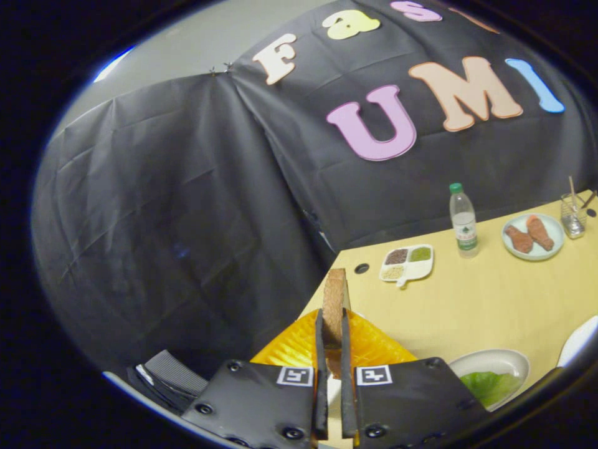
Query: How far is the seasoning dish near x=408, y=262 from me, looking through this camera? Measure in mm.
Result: roughly 546 millimeters
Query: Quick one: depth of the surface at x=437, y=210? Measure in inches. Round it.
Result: roughly 27 inches
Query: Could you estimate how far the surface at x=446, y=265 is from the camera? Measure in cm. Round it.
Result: roughly 46 centimeters
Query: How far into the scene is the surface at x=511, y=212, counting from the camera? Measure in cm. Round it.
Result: roughly 48 centimeters
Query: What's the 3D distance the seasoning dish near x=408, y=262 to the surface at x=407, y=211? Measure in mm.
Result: roughly 323 millimeters
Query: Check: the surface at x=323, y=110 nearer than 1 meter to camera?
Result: yes
